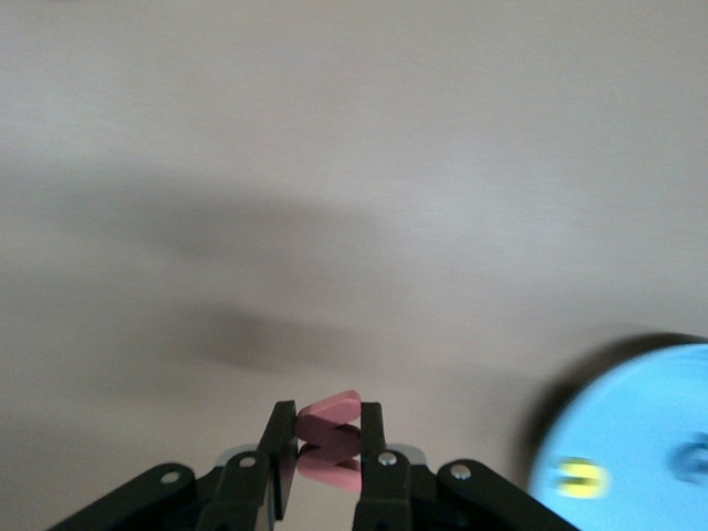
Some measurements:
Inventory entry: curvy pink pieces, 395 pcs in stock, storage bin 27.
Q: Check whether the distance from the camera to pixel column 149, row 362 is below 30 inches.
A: yes
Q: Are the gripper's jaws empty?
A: No, they hold something pink.
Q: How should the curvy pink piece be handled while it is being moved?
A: Keep a steady, gentle grip on it so that it doesn't slip or get squashed.
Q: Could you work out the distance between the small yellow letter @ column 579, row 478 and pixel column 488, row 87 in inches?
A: 10.0 inches
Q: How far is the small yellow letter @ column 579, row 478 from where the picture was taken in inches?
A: 10.8 inches
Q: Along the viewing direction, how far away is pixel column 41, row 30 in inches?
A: 9.6 inches
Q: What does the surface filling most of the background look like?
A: Plain, smooth and greyish
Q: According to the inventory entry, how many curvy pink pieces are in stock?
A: The entry lists 395 pcs in stock.
